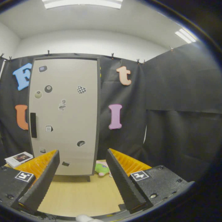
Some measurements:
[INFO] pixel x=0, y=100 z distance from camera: 59.7cm.
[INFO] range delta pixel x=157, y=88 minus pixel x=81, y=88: 63.3cm.
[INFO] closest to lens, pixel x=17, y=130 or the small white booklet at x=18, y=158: The small white booklet at x=18, y=158.
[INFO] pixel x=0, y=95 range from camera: 59.8cm.
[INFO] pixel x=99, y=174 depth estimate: 61.5cm.
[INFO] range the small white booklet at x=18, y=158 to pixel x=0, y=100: 79.5cm.
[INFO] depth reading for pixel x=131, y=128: 116.8cm.
